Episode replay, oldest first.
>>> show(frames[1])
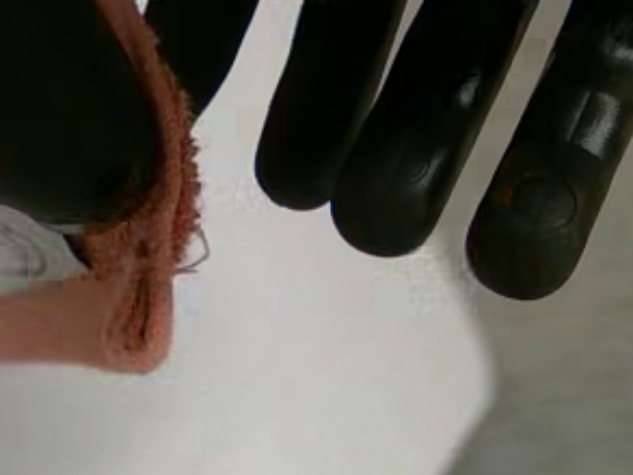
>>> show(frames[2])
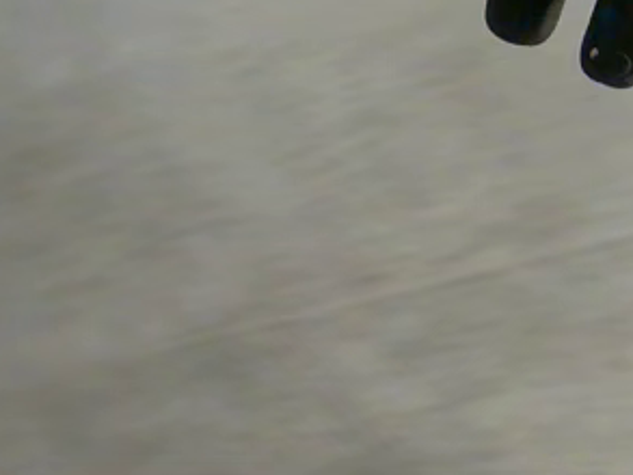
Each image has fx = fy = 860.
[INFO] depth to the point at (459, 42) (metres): 0.659
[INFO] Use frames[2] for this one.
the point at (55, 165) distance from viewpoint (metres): 0.808
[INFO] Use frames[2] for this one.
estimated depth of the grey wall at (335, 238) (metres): 0.817
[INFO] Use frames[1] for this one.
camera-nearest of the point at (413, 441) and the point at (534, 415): point at (413, 441)
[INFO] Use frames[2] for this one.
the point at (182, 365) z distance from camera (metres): 0.986
